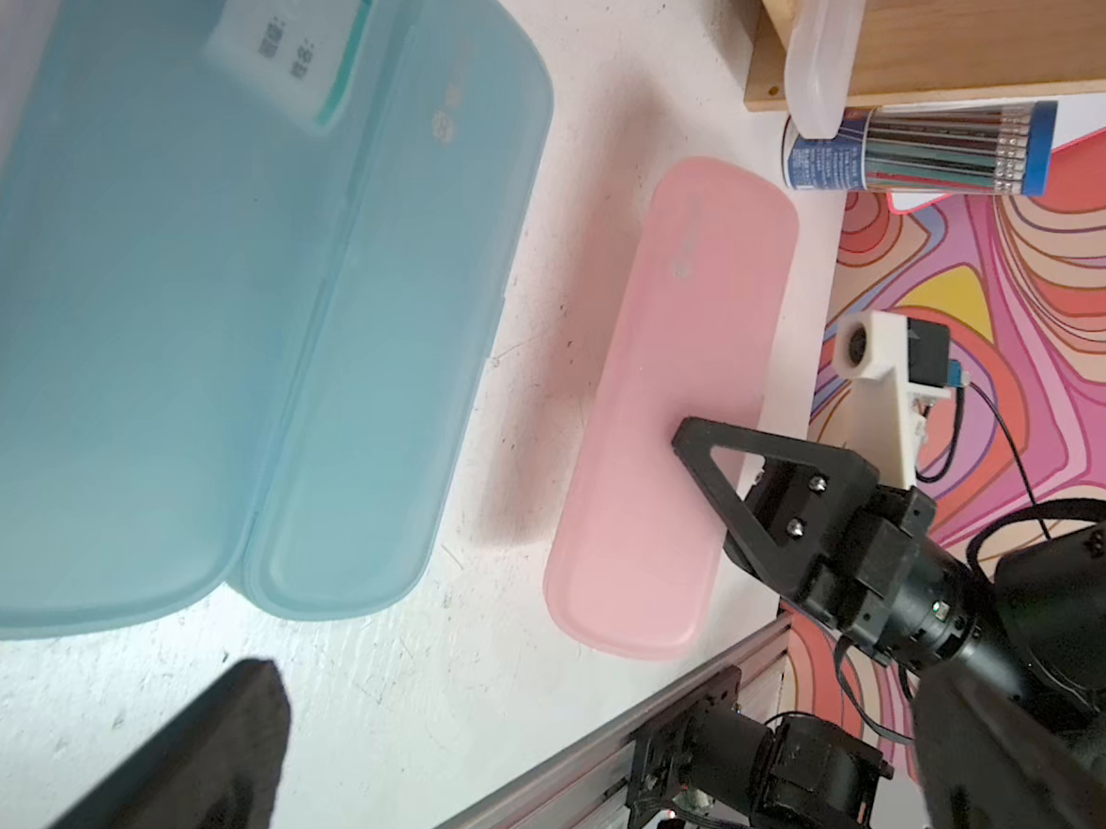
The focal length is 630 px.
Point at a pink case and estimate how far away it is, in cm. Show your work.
Pixel: (641, 534)
Opposite edges: (609, 651), (740, 169)
Size in pixels = √((740 - 609)² + (651 - 169)²) = 499 px
True size ≈ 21.9 cm
Distance = focal length × true size / size in pixels = 630 × 21.9 / 499 = 27.6 cm
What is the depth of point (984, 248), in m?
0.76
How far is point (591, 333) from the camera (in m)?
0.34
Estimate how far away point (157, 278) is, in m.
0.16
